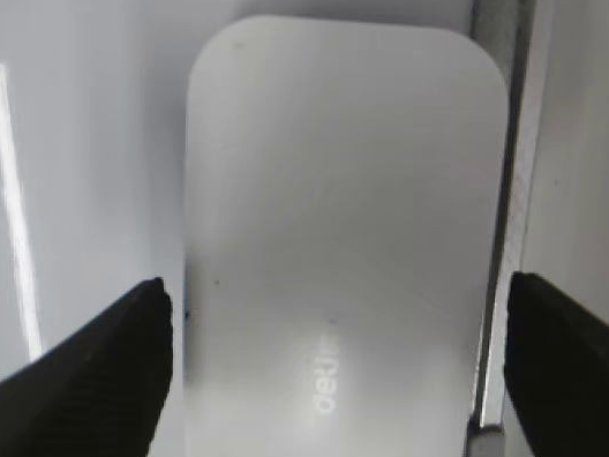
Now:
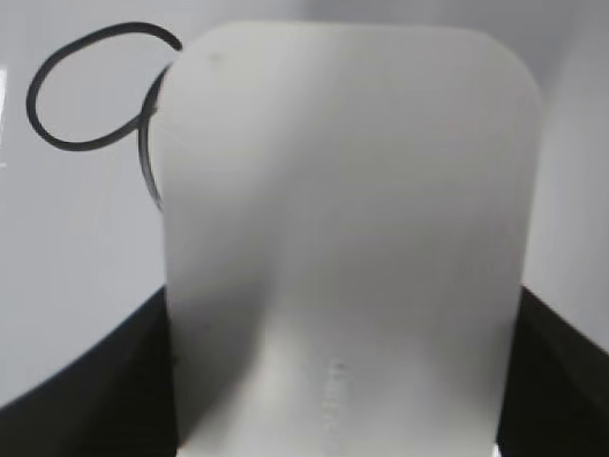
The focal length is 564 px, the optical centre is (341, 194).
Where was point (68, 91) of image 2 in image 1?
out of view
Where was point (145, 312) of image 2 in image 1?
on the gripper
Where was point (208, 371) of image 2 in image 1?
moved
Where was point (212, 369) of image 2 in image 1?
moved
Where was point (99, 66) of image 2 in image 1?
out of view
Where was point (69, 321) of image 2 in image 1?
out of view
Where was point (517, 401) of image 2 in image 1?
on the gripper
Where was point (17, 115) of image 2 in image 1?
out of view
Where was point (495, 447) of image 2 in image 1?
moved
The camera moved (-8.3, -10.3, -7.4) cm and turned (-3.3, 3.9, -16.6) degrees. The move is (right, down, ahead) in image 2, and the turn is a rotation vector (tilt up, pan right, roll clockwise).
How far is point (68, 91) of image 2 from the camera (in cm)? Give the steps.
In image 1: out of view, so can't triangulate
Depth by eye ≈ 19.5 cm
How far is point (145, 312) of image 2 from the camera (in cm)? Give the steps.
In image 1: it moves with the camera, so can't triangulate
Depth by eye ≈ 10.0 cm
